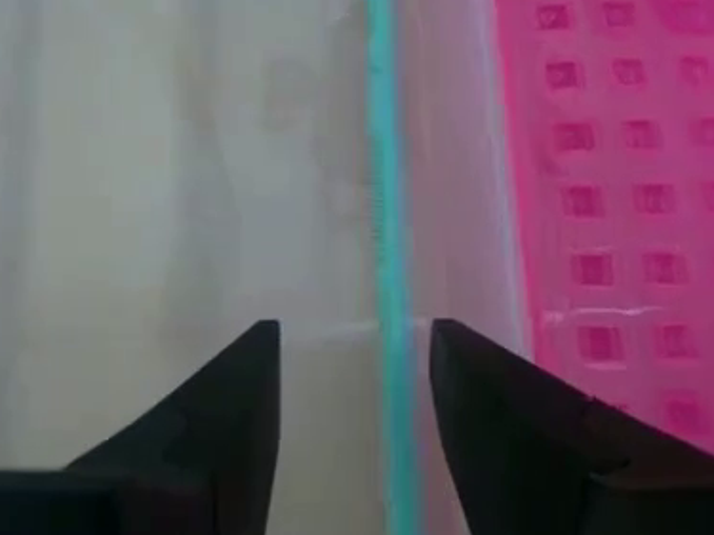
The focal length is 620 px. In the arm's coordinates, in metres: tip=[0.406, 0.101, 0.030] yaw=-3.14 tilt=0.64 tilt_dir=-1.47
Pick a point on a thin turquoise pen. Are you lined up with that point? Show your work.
Thin turquoise pen: pixel (402, 484)
Going straight down, the gripper lands at: (349, 359)
Error right in the image ≈ 0.011 m
Error up in the image ≈ -0.027 m
Image right, in the arm's axes = (cos(yaw), sin(yaw)) = (cos(-3.14), sin(-3.14)) = (-1.000, -0.002)
Image up, in the arm's axes = (-sin(yaw), cos(yaw)) = (0.002, -1.000)
Move = error right × image right + error up × image up = 0.011 × (-1.000, -0.002) + (-0.027) × (0.002, -1.000) = (-0.011, 0.027) m
Target = tip + move = (0.406, 0.101) + (-0.011, 0.027) = (0.395, 0.128) m
Length of the move = √((-0.011)² + 0.027²) = 0.029 m
Lined up (within 0.02 m)? 0.029 ≥ 0.02, so no
